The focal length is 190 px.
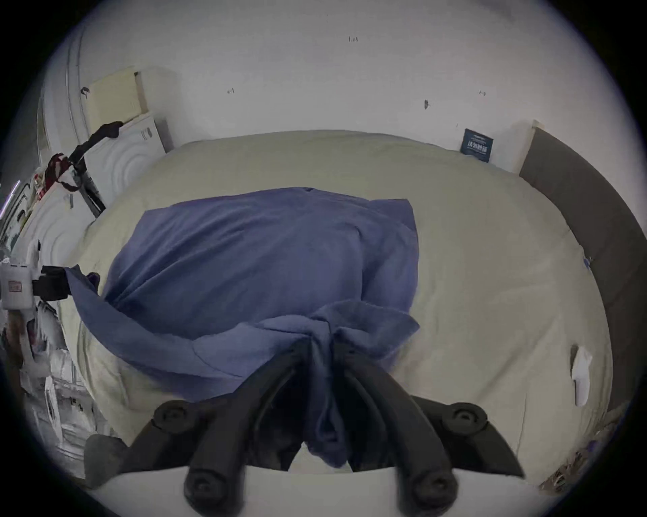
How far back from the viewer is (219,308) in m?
0.211

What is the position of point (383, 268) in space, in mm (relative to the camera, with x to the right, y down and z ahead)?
(77, 12, 236)

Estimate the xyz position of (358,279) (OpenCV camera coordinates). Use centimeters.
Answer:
(4.2, 2.4, 22.6)

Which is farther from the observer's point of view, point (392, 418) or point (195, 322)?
point (195, 322)

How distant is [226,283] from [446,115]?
1062mm

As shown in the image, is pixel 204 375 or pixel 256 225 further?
pixel 256 225

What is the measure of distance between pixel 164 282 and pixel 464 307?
0.441m

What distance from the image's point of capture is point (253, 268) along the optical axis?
246mm

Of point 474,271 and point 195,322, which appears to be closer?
point 195,322

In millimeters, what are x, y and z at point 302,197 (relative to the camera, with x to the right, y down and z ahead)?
(-37, -109, 327)

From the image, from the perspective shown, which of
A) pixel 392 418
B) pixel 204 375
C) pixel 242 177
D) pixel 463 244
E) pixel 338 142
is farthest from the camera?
pixel 338 142

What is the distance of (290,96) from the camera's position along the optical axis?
70.1 cm

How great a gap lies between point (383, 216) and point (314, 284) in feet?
0.513

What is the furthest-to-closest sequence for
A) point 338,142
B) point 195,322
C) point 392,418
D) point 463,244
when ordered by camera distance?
point 338,142, point 463,244, point 195,322, point 392,418

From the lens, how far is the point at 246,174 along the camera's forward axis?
454 millimetres

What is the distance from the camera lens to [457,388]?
0.149m

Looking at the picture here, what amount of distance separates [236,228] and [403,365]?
313 millimetres

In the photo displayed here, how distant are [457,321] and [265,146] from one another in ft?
2.482

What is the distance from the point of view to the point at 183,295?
221 mm

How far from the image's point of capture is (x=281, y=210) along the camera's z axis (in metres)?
0.314

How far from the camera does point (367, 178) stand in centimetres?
41.1

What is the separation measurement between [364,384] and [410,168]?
21.51 inches

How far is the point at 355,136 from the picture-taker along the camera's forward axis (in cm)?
66.1
